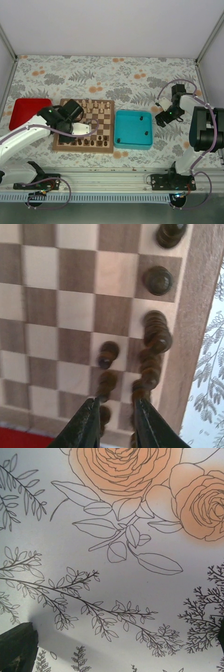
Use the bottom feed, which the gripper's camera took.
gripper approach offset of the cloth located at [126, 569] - 0.006 meters
